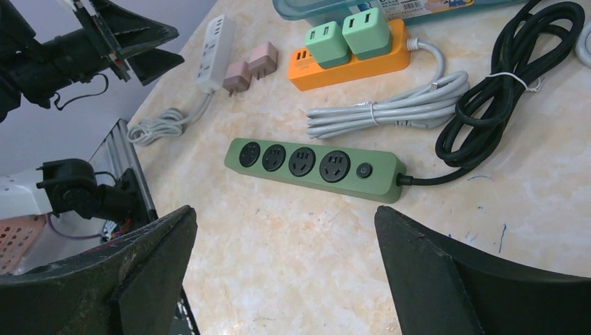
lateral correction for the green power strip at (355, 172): Right
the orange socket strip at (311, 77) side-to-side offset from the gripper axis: 2.5cm right
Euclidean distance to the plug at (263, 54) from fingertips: 38.3cm
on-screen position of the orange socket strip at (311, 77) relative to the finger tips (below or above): Above
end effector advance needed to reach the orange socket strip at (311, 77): 26.9cm
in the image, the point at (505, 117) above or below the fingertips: Above
